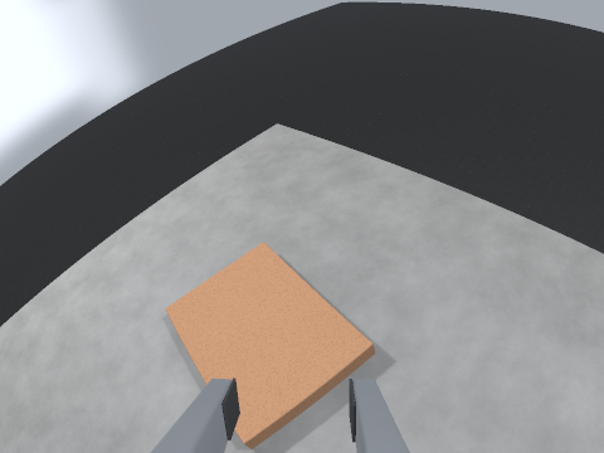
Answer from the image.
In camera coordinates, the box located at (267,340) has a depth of 0.371 meters.
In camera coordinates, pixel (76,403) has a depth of 0.380 meters.
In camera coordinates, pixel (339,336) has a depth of 0.354 meters.
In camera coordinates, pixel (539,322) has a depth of 0.321 meters.
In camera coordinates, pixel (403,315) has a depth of 0.377 meters.
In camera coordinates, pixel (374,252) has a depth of 0.452 meters.
